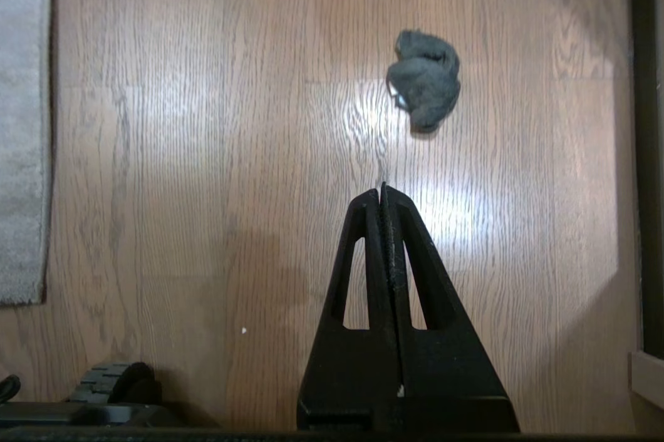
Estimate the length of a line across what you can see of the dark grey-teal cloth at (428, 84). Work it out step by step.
Real size ≈ 11.2 cm
Endpoints: (387, 73), (459, 93)
Size in the image = sqrt((459 - 387)^2 + (93 - 73)^2) = 75 px
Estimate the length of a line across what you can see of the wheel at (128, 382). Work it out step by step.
Real size ≈ 11.2 cm
Endpoints: (80, 382), (159, 383)
Size in the image = sqrt((159 - 80)^2 + (383 - 382)^2) = 79 px
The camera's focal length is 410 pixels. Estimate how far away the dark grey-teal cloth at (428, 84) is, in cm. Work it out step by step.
Distance from the camera = focal length * real size / size in the image = 410 * 11.2 / 75 = 61.2 cm
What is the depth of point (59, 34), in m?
0.64
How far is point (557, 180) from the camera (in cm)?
61.4
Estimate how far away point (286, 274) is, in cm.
61.9
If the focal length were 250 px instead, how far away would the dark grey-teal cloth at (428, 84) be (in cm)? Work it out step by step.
Distance from the camera = focal length * real size / size in the image = 250 * 11.2 / 75 = 37.3 cm
